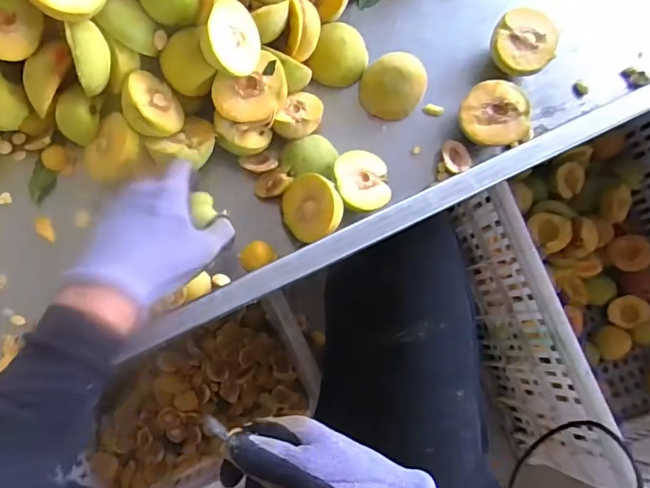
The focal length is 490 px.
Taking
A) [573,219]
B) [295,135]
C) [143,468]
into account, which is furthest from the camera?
[573,219]

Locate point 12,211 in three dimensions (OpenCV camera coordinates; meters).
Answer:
(-0.301, -0.031, 0.431)

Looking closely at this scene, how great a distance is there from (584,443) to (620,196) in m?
0.375

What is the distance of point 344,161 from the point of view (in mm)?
451

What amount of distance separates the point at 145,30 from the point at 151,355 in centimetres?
43.9

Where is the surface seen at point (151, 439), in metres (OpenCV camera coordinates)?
(-0.253, 0.282, 0.665)

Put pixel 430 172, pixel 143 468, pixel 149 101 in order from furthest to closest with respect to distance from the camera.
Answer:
pixel 143 468, pixel 430 172, pixel 149 101

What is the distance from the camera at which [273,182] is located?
1.488 feet

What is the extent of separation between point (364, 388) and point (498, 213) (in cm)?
31.2

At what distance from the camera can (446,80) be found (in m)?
0.532

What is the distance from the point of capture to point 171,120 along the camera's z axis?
422mm

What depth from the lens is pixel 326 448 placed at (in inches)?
13.13

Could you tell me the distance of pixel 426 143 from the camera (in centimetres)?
50.8

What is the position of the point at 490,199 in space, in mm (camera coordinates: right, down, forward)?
(215, -59, 699)

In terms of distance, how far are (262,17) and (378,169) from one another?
0.167 meters

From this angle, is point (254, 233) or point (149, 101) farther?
point (254, 233)

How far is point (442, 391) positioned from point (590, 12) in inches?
17.28

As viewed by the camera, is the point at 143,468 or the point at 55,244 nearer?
the point at 55,244

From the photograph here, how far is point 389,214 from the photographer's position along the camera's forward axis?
43.7 centimetres

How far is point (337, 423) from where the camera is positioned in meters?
0.516

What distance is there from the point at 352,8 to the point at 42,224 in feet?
1.276

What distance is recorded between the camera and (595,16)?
0.582m
